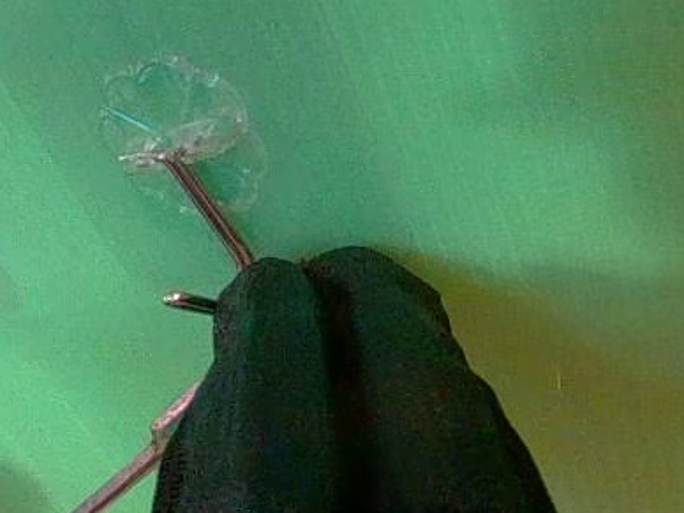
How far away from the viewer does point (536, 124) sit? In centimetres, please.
8.0 centimeters
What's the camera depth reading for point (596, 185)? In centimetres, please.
8.3 centimeters
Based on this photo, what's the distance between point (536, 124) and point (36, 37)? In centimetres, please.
6.9 centimeters
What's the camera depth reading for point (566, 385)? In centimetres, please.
10.4 centimeters
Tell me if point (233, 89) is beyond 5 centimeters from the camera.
yes
